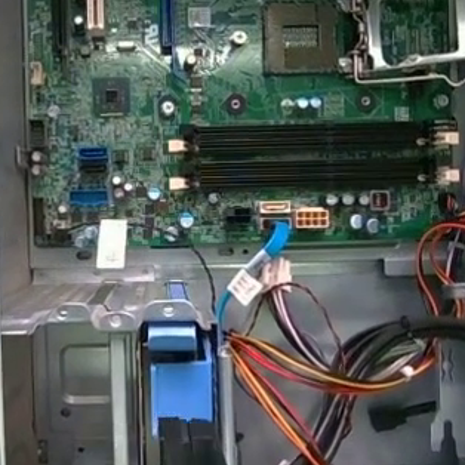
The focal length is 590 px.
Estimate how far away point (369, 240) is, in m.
0.345
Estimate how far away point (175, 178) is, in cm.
32.2
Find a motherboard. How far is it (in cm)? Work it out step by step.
Location: (211, 107)
Edge pixels: (27, 51), (433, 51)
Span in pixels = 433 - 27 = 406 px
Physical span ≈ 23.6 cm
Distance = focal length × physical span / span in pixels = 590 × 23.6 / 406 = 34.3 cm
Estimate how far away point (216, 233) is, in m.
0.341
